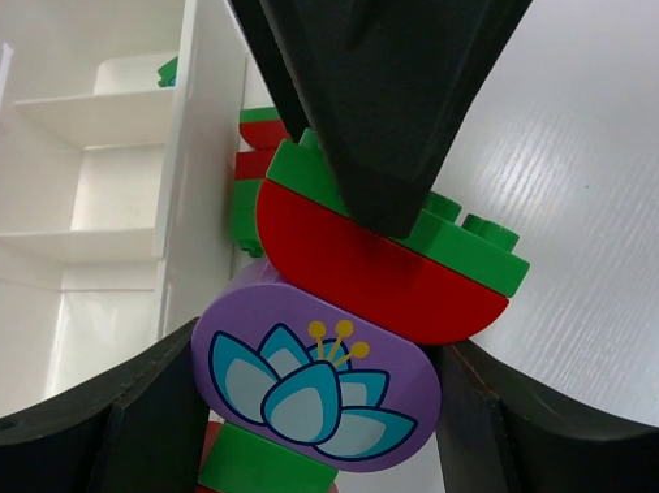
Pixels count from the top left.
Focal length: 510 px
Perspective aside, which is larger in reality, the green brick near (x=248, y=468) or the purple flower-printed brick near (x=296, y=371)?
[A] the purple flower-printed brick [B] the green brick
A
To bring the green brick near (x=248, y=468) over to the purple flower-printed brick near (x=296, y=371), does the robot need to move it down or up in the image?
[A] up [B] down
A
